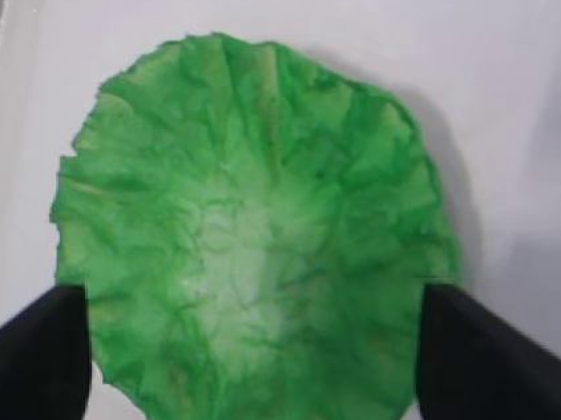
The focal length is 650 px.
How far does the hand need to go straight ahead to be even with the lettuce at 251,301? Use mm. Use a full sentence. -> Depth-wise, along the approach, the lettuce at 251,301 lies in front of the fingers by 55 millimeters.
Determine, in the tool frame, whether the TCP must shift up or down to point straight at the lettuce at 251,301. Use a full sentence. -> In the gripper's frame, the vertical direction toward the lettuce at 251,301 is down.
